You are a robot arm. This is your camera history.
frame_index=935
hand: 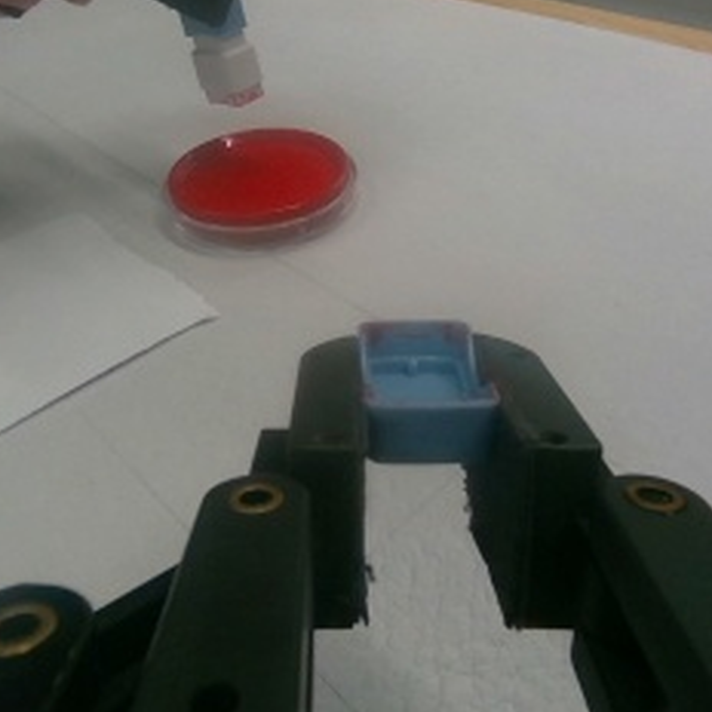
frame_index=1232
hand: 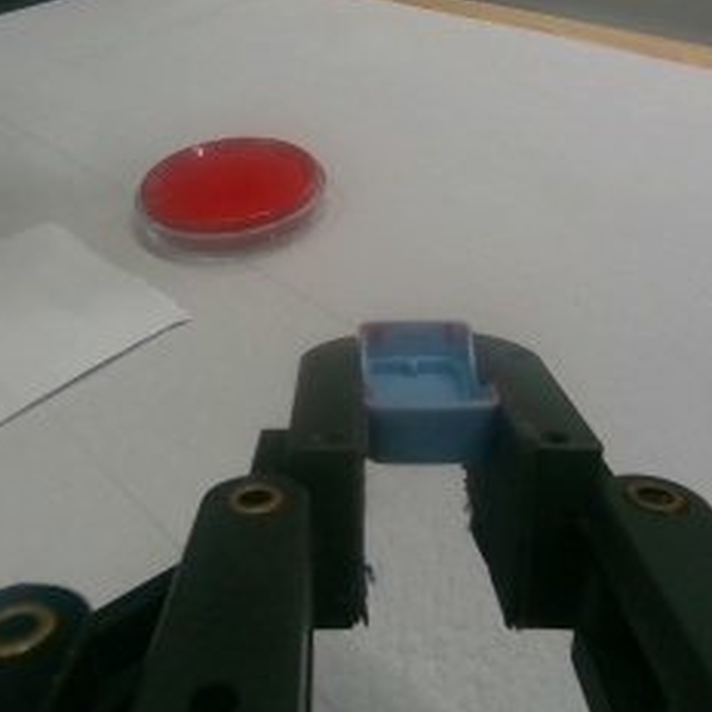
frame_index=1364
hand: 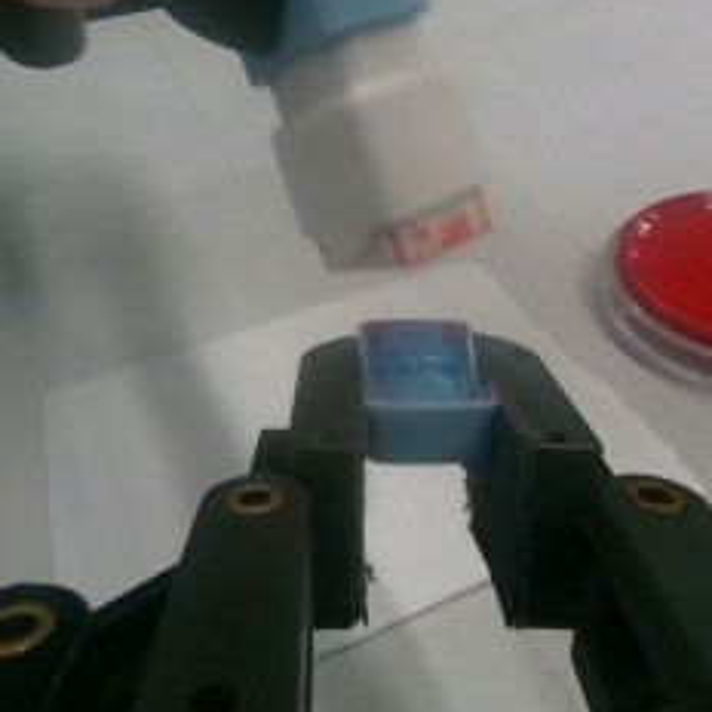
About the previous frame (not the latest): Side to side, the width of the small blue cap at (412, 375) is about 0.7in.
